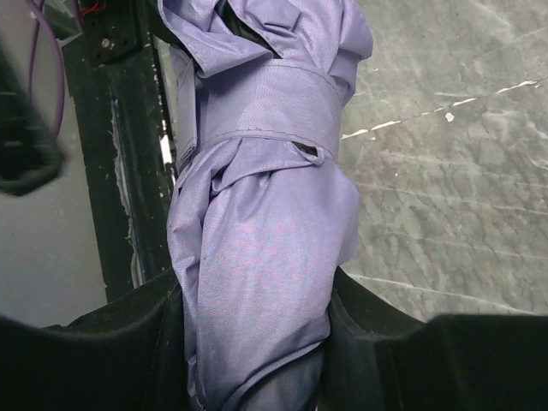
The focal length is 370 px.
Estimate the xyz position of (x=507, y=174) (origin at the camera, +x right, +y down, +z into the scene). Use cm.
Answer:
(17.8, -2.4, 28.0)

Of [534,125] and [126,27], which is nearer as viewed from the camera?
[534,125]

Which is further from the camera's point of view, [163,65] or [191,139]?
[163,65]

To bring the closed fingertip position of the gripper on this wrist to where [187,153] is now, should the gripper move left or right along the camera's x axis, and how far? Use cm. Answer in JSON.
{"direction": "left", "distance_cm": 2.1}

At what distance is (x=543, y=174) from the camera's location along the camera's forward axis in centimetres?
27.1

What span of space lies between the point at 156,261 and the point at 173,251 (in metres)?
0.319

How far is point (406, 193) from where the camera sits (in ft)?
1.005

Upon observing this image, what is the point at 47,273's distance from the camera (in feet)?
1.493

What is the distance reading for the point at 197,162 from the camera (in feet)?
0.344

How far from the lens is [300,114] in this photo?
11.1cm

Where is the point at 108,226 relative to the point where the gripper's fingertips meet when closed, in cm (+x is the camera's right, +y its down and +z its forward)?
(-18.1, 0.6, 26.8)

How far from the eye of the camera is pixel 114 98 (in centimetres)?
42.0

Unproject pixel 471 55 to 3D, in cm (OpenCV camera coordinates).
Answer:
(15.6, -11.9, 29.0)

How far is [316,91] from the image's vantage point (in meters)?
0.116

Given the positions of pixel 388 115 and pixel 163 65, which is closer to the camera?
pixel 388 115

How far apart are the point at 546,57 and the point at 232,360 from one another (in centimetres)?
31.8

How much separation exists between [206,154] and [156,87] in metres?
0.336

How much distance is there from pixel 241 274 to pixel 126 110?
1.261 feet

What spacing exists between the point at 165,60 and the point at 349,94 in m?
0.319

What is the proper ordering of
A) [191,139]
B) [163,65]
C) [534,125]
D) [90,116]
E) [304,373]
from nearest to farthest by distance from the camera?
1. [304,373]
2. [191,139]
3. [534,125]
4. [163,65]
5. [90,116]

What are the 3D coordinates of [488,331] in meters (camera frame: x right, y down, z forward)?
(0.019, 0.011, 0.033)

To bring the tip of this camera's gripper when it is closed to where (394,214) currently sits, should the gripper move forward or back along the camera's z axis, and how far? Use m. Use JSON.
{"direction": "forward", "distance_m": 0.160}

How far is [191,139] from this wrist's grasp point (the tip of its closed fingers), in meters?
0.058

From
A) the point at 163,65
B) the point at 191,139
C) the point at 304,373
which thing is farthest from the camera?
the point at 163,65

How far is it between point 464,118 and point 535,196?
0.256 ft

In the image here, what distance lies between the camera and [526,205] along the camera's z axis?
27.5cm

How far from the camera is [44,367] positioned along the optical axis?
4.2 cm
